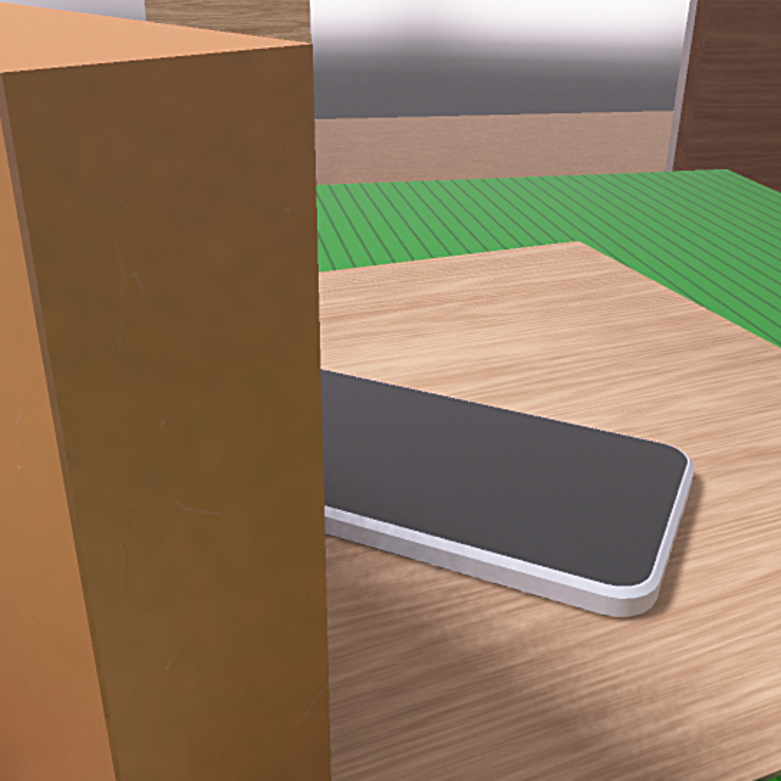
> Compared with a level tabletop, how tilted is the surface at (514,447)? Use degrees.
0
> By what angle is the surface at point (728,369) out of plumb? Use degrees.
90
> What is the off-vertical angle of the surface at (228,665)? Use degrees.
0
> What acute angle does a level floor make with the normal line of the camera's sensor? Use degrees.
27
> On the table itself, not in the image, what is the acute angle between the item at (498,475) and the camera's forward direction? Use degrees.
65
